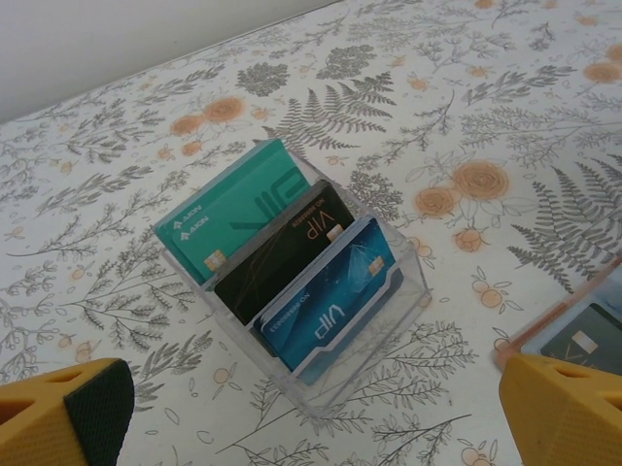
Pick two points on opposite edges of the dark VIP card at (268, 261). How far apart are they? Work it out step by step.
Real size ≈ 9.1 cm
Endpoints: (225, 303), (338, 195)
Apparent size = √((338 - 225)² + (303 - 195)²) = 156 px
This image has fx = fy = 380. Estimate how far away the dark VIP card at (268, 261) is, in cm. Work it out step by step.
Depth = focal length × real size / apparent size = 380 × 9.1 / 156 = 22.2 cm
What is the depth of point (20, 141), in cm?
40.7
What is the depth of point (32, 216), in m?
0.34
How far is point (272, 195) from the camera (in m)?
0.23
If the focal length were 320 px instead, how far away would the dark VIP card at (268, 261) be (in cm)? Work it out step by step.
Depth = focal length × real size / apparent size = 320 × 9.1 / 156 = 18.7 cm
